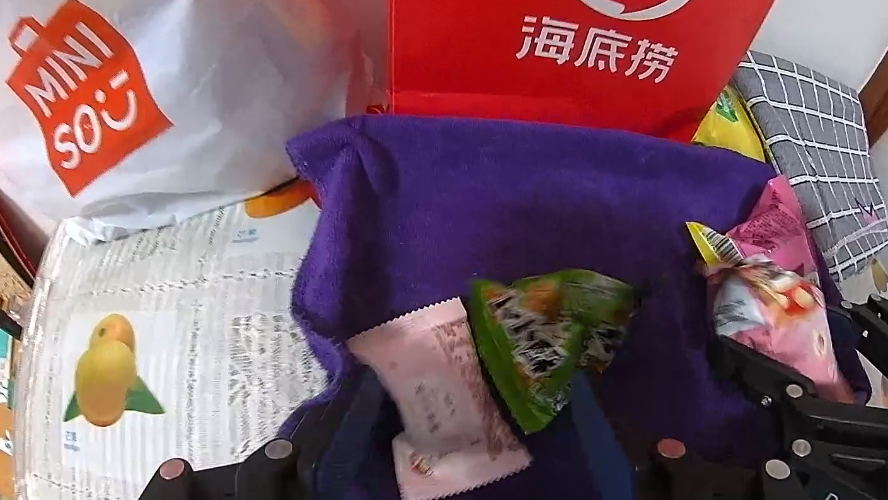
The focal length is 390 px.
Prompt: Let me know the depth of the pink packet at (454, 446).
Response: 135 mm.

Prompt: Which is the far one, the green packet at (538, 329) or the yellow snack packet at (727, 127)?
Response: The yellow snack packet.

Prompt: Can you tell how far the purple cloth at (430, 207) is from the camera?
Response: 207 mm.

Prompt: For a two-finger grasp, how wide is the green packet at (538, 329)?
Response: 57 mm.

